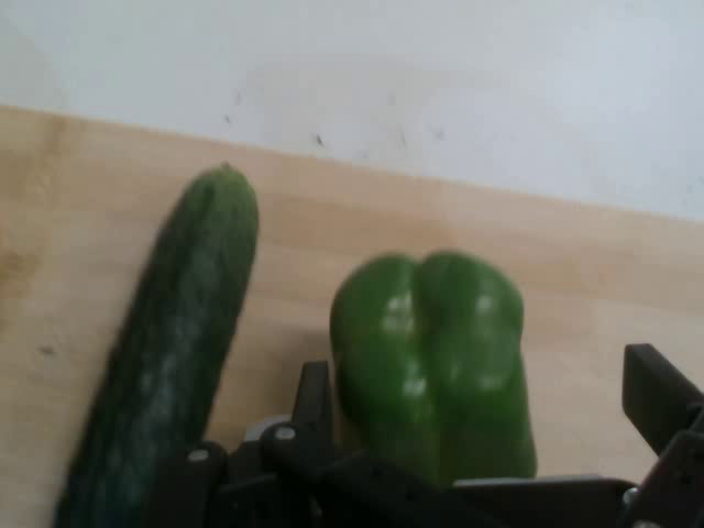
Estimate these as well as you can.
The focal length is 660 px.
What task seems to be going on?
Picking up a vegetable
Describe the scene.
A green bell pepper and a dark green cucumber lie on a pale wooden surface, with a white area behind it. A black gripper reaches in from the bottom edge, its fingers open on either side of the pepper.
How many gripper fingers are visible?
Two
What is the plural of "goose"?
Geese
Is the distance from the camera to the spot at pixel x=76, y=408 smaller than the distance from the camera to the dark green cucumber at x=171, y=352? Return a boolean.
False
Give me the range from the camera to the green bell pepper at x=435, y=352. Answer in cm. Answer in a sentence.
From where the picture was taken, the green bell pepper at x=435, y=352 is about 18.7 centimeters away.
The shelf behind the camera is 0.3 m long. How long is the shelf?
0.3 m
